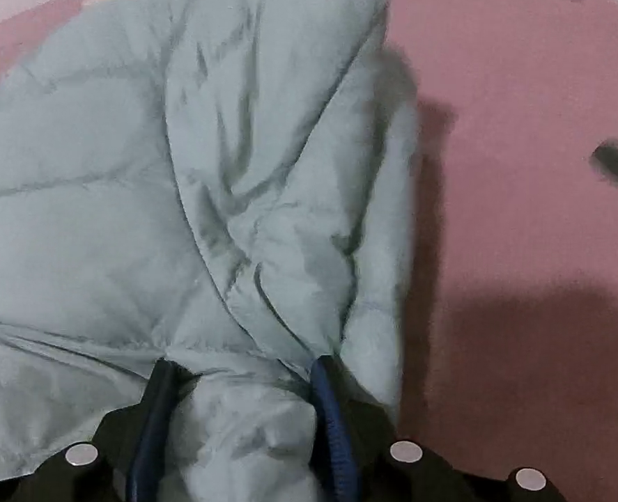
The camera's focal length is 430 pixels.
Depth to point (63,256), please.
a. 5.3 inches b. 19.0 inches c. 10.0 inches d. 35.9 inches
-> a
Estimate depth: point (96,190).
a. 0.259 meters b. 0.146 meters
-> b
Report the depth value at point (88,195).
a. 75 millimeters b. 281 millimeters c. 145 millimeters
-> c
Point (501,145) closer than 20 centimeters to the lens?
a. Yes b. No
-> b
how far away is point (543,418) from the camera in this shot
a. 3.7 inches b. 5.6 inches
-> b
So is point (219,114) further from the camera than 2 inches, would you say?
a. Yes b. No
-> a
